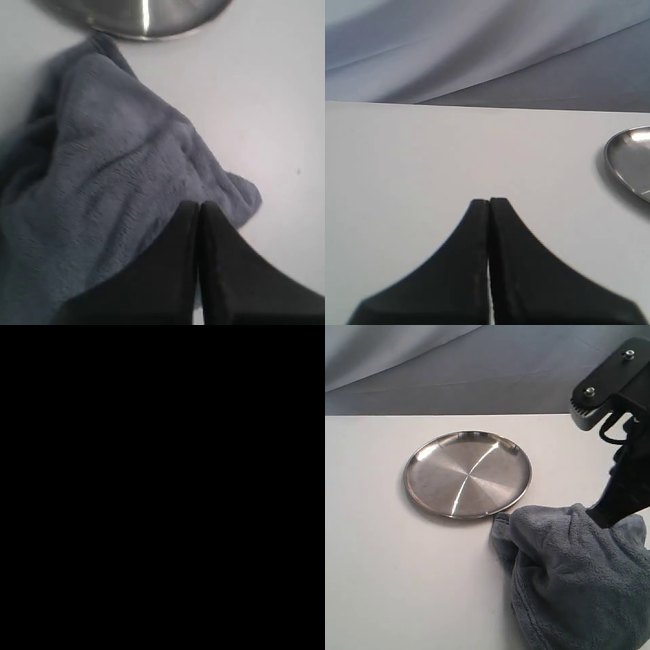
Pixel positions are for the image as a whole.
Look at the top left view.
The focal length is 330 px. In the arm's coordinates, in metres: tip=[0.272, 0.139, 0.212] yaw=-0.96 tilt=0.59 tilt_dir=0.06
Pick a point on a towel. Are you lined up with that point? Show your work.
Towel: pixel (93, 169)
Spot straight below the gripper: (144, 221)
Offset right in the picture ≈ -0.031 m
Offset up in the picture ≈ 0.033 m
Picture right, in the arm's axes = (cos(yaw), sin(yaw)) = (cos(-0.96), sin(-0.96)) = (0.574, -0.819)
Picture up, in the arm's axes = (-sin(yaw), cos(yaw)) = (0.819, 0.574)
Move = offset right * picture right + offset up * picture up = -0.031 * (0.574, -0.819) + 0.033 * (0.819, 0.574) = (0.009, 0.044) m
Target = tip + move = (0.272, 0.139) + (0.009, 0.044) = (0.281, 0.183) m
Length of the move = sqrt(0.009^2 + 0.044^2) = 0.045 m
Lined up (within 0.02 m)? 0.045 >= 0.02, so no
